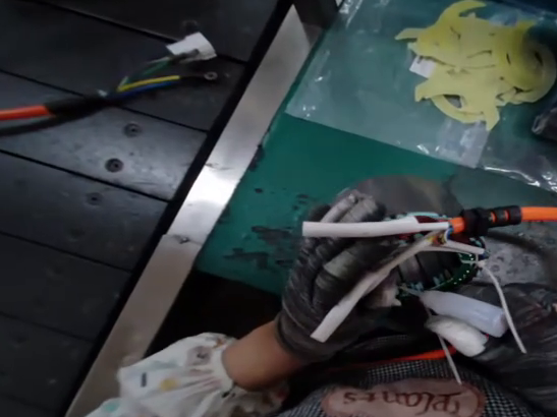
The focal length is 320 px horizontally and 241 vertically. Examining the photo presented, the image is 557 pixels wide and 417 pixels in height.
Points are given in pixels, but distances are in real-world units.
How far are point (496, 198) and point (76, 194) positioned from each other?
1.431ft

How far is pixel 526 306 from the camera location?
0.468 feet

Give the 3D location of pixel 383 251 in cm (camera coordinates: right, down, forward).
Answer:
(5.4, 2.9, 16.6)

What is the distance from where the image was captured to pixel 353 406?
7.66 inches

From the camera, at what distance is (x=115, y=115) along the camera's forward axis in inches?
17.28

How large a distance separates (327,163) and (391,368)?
0.918ft

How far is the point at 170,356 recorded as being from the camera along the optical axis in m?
0.29

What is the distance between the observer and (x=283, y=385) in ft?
0.94

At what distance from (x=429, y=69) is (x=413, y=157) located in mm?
123

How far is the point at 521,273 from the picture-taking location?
0.822 ft

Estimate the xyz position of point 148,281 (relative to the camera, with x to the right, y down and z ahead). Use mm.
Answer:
(-126, 102, 386)

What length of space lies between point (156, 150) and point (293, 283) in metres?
0.27

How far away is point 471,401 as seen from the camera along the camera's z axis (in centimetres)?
17.1

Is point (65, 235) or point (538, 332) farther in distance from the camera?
point (65, 235)

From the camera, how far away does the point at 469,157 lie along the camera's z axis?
0.30 meters

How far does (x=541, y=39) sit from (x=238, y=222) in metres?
0.40

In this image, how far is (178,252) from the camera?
380 millimetres

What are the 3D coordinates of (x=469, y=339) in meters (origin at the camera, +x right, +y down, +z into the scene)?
(0.115, 0.108, 0.162)

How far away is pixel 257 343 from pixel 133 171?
10.76 inches
